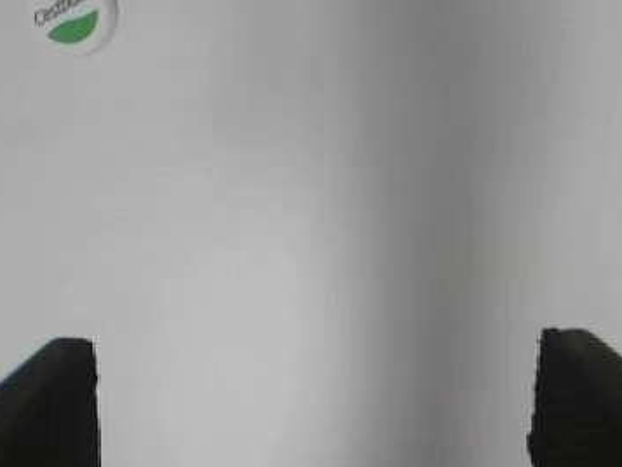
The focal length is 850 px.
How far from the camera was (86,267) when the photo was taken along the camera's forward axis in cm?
34.2

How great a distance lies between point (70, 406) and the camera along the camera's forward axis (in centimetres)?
10.8

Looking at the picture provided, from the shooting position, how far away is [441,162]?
332 millimetres

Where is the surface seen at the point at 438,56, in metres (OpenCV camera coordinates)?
(0.049, -0.068, 0.325)

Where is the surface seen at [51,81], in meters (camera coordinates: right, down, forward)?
(-0.099, -0.059, 0.330)

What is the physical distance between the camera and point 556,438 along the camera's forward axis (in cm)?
11.2

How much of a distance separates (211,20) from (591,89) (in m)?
0.15

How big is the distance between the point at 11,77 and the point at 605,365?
28.2cm

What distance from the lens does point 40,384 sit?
0.333 ft

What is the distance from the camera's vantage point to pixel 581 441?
0.339 ft

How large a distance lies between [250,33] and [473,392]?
0.17 meters

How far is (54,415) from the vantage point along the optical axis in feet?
0.34

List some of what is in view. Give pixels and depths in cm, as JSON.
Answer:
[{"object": "cap", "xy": [75, 13], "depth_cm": 32.5}]

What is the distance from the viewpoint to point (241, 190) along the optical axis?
336mm
